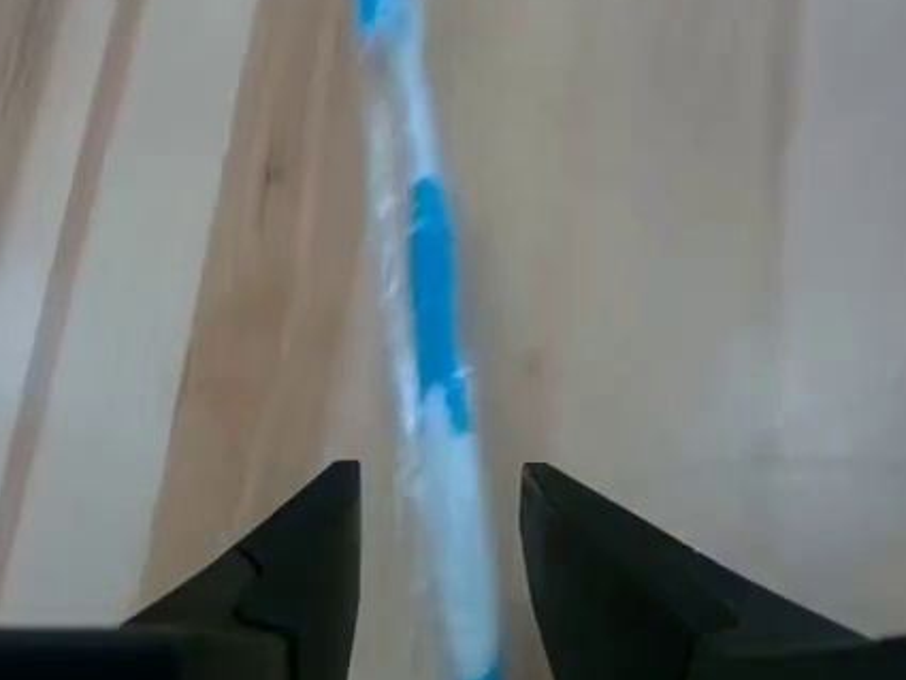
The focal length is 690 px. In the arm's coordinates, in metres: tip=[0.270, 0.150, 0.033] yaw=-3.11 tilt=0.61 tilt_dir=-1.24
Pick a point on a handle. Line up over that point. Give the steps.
Handle: pixel (433, 391)
Where the gripper would land: (462, 497)
Error right in the image ≈ -0.005 m
Error up in the image ≈ 0.022 m
Image right, in the arm's axes = (cos(yaw), sin(yaw)) = (cos(-3.11), sin(-3.11)) = (-1.000, -0.032)
Image up, in the arm's axes = (-sin(yaw), cos(yaw)) = (0.032, -1.000)
Move = error right × image right + error up × image up = -0.005 × (-1.000, -0.032) + 0.022 × (0.032, -1.000) = (0.006, -0.022) m
Goal = tip + move = (0.270, 0.150) + (0.006, -0.022) = (0.276, 0.128) m
Length of the move = √(0.006² + (-0.022)²) = 0.023 m
Already lined up (within 0.02 m)? 0.023 ≥ 0.02, so no
